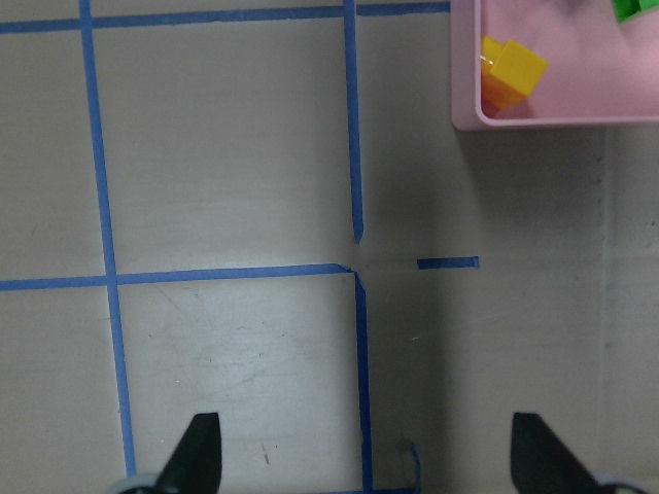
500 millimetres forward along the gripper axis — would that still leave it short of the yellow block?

no

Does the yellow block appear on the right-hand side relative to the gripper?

yes

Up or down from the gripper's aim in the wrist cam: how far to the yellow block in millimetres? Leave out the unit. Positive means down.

-174

